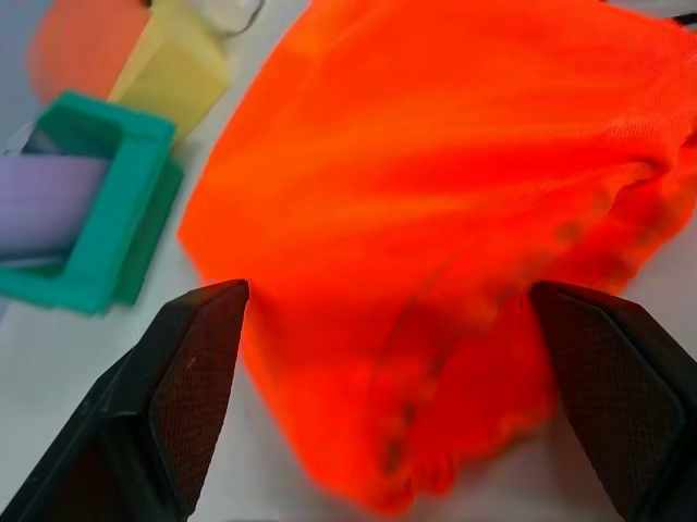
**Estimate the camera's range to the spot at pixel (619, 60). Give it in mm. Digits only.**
93

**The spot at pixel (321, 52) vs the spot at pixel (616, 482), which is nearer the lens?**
spot at pixel (616, 482)

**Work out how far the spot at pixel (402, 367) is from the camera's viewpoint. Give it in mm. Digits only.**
88

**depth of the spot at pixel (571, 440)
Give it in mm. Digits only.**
91

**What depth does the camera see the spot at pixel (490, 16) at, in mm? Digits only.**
110

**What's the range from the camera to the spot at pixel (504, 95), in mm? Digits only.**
102

